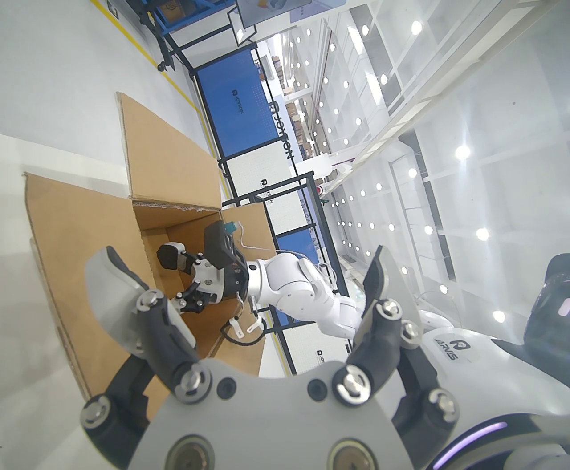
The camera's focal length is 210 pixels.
Prompt: Say which is more distant from the camera: the point at (423, 49) or the point at (315, 39). Tell me briefly.
Response: The point at (315, 39) is further away.

Prompt: dist the point at (423, 49) to the point at (127, 290) in feet? Tell me briefly.
Response: 18.3 feet

Prompt: Along the viewing direction, how far away is the point at (58, 177) in feet? Tell me briefly.
Response: Around 1.0 feet.

Prompt: What distance separates the point at (186, 129) from the camera in feet? Tell me briefly.
Response: About 8.4 feet from the camera.

Prompt: distance the point at (186, 129) and the point at (315, 39)
In feet, please. Tell me briefly.
Response: I'd say 14.1 feet.

Prompt: For this image, is the point at (127, 290) less than 0.35 feet away from the camera?
Response: Yep

